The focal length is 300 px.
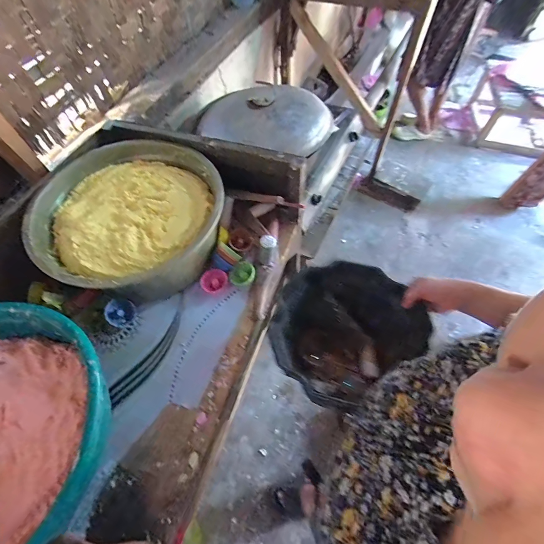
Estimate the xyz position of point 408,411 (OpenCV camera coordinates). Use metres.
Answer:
(0.140, 0.143, 0.304)

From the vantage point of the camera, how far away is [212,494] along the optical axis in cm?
111.8

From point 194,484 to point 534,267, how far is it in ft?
6.29

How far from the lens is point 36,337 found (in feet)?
1.92

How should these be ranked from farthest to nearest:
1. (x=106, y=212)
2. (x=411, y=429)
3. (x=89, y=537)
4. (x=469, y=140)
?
1. (x=469, y=140)
2. (x=106, y=212)
3. (x=89, y=537)
4. (x=411, y=429)

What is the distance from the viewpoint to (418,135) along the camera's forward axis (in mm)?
2023

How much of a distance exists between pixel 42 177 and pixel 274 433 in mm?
1177

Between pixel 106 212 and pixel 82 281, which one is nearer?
pixel 82 281

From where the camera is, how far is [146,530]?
49.1cm

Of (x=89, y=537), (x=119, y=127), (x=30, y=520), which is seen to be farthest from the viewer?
(x=119, y=127)

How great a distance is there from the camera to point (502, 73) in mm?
1831

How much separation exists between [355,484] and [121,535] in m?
0.45

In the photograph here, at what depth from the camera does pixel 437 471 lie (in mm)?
223

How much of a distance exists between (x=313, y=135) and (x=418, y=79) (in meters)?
1.26

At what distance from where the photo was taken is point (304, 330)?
690mm

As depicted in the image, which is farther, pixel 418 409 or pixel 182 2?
pixel 182 2

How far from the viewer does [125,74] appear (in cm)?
96.4

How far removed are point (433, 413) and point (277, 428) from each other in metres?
1.10

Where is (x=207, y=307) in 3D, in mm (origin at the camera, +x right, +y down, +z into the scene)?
(-154, 84, 702)

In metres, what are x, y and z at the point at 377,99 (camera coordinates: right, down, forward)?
(0.688, -1.131, 1.938)

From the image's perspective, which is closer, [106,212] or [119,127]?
[106,212]

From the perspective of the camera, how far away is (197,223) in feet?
2.17

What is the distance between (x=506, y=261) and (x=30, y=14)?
7.011ft
